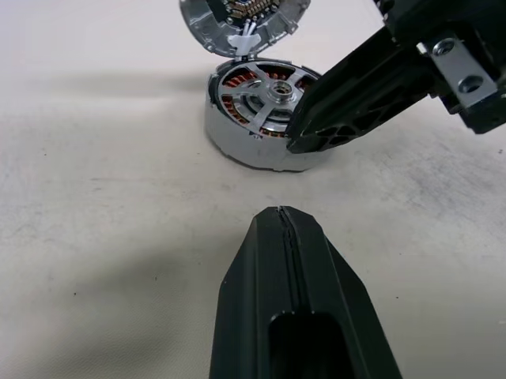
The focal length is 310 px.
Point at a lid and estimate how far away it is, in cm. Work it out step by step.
Position in the image: (232, 28)
Opposite edges: (190, 29), (296, 29)
Span in pixels = 296 - 190 = 106 px
Real span ~ 6.8 cm
Distance = focal length * real span / span in pixels = 310 * 6.8 / 106 = 19.9 cm
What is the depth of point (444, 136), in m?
0.246
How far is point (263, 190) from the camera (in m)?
0.177
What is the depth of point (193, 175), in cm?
17.9
